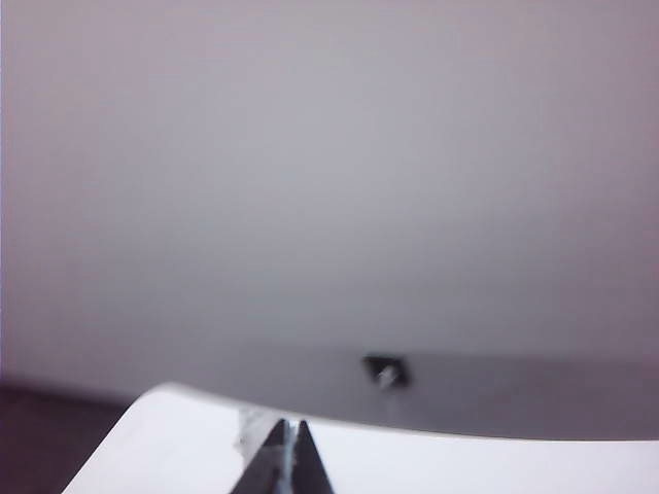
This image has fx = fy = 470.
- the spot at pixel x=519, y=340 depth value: 80.9 cm
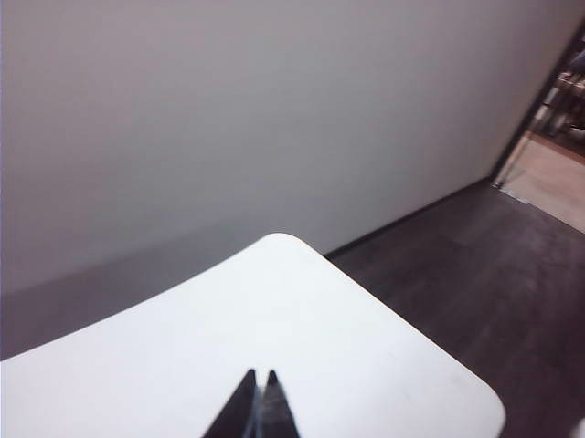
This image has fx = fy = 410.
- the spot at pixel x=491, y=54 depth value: 160.6 cm
